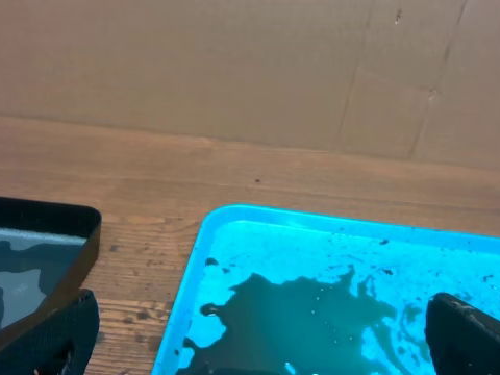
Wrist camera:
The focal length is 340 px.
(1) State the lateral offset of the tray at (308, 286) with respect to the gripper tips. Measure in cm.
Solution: right 4.4 centimeters
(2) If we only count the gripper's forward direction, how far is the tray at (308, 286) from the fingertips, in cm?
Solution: ~17.8 centimeters
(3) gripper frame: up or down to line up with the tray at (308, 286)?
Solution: down
